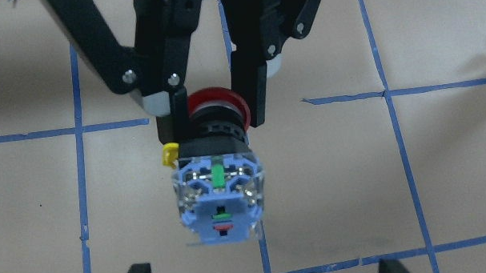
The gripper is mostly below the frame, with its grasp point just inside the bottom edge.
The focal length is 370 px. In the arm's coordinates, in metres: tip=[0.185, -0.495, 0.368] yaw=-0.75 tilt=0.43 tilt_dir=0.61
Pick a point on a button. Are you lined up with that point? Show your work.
Button: pixel (218, 193)
Where the gripper would land: (221, 260)
Error right in the picture: about -0.020 m
Error up in the picture: about 0.029 m
Picture right, in the arm's axes = (cos(yaw), sin(yaw)) = (cos(-0.75), sin(-0.75)) = (0.732, -0.682)
Picture up, in the arm's axes = (-sin(yaw), cos(yaw)) = (0.682, 0.732)
Move = error right * picture right + error up * picture up = -0.020 * (0.732, -0.682) + 0.029 * (0.682, 0.732) = (0.005, 0.035) m
Target = tip + move = (0.185, -0.495) + (0.005, 0.035) = (0.190, -0.460) m
Distance to move = sqrt(0.005^2 + 0.035^2) = 0.035 m
Lined up (within 0.02 m)? 0.035 >= 0.02, so no
